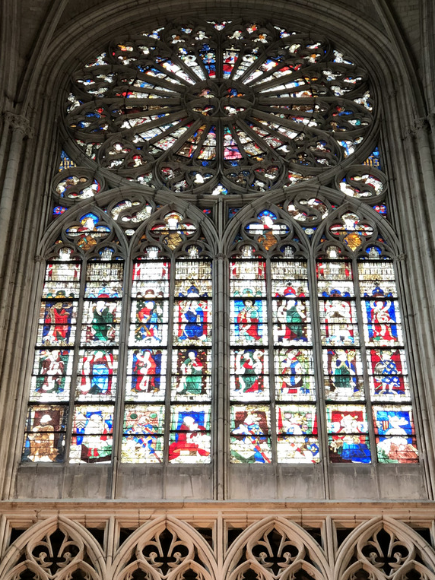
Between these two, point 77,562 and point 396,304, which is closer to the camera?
point 77,562

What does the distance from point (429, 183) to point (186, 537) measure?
21.5 feet

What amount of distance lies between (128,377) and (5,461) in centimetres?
206

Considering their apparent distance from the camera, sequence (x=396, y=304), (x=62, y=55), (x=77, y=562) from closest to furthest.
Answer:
(x=77, y=562) < (x=396, y=304) < (x=62, y=55)

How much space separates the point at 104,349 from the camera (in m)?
16.9

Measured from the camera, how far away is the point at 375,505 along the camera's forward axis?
14836 millimetres

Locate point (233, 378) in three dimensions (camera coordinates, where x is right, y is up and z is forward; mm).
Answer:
(213, -1159, 16592)

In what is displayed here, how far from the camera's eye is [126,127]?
20.9 metres

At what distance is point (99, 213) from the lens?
19.0 m

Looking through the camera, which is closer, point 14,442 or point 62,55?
point 14,442

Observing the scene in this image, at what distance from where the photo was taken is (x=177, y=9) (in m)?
22.6

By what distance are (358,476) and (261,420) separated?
1.46 meters

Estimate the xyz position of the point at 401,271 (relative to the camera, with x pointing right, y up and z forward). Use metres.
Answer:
(2.57, 0.25, 17.87)

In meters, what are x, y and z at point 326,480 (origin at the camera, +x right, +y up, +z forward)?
(1.32, -2.30, 15.41)

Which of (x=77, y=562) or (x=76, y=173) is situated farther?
(x=76, y=173)

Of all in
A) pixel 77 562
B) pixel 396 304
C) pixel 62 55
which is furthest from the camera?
pixel 62 55

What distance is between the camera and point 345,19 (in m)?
21.8

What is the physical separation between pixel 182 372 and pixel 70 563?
130 inches

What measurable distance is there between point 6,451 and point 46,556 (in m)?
1.56

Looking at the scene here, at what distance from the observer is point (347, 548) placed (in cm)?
1446

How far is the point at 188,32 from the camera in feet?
74.2

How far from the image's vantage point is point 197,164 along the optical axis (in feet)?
65.6

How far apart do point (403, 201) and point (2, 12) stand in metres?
6.94
